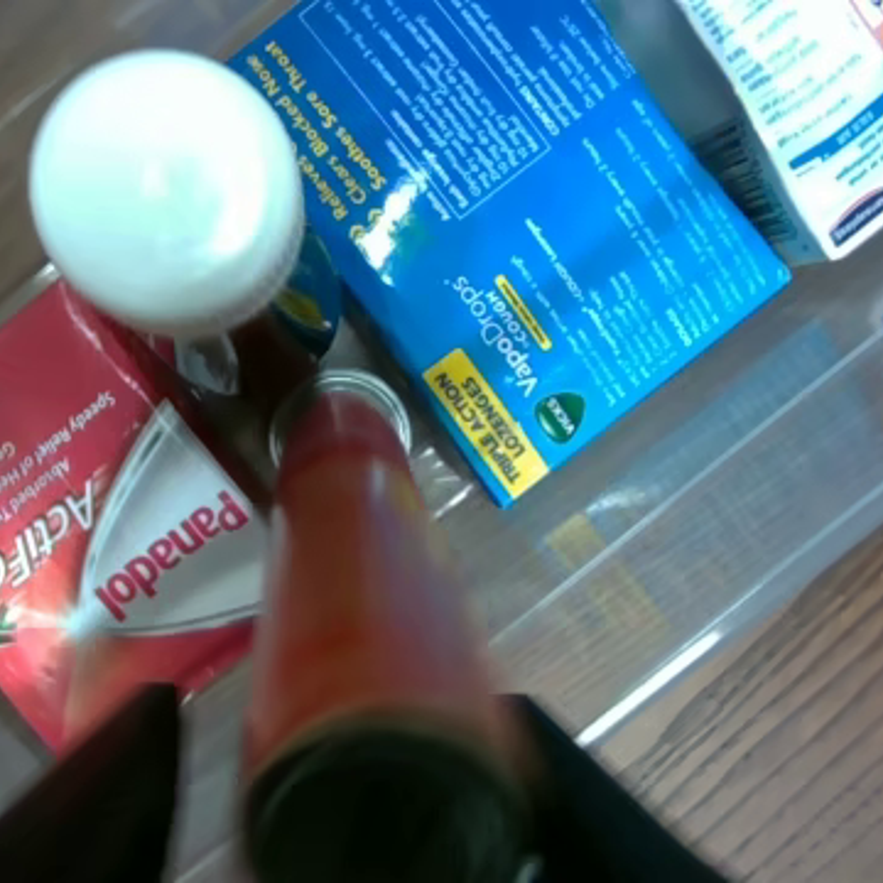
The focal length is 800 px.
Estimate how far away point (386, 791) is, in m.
0.07
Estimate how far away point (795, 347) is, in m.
0.21
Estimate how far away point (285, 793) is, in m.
0.06
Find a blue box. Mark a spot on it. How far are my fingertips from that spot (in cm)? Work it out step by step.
Where the fingertips would meet: at (325, 725), depth ≈ 9.5 cm
Blue box: at (553, 258), depth ≈ 16.5 cm
Forward = object depth - fingertip depth = 16.5 - 9.5 = 7.0 cm
Right of the fingertips ≈ 4.6 cm
Down from the fingertips ≈ -7.2 cm
Total distance = √(forward² + right² + down²) = √(7.0² + 4.6² + (-7.2)²) = 11.0 cm
